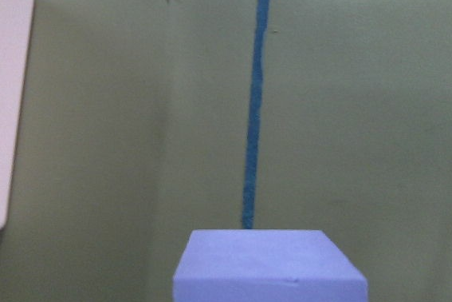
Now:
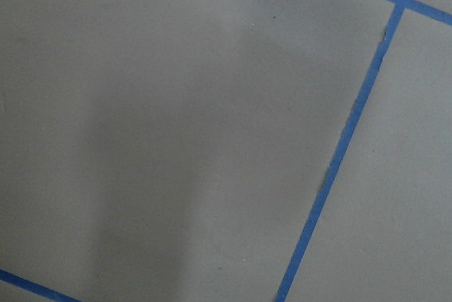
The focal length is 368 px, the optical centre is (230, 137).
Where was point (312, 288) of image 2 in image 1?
out of view
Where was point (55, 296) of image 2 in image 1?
out of view
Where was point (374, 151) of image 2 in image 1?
out of view
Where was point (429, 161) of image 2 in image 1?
out of view
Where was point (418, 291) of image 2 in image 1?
out of view
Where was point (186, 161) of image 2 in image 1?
out of view
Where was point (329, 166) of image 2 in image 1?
out of view
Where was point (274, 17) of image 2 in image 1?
out of view
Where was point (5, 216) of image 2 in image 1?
out of view
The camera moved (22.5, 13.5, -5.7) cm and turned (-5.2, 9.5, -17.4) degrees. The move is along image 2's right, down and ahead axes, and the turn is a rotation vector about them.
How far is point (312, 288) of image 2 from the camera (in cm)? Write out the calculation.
Same point in image 1: out of view, so can't triangulate
Estimated depth ≈ 36.7 cm
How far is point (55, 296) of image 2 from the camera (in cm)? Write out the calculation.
Same point in image 1: out of view, so can't triangulate
Estimated depth ≈ 36.8 cm
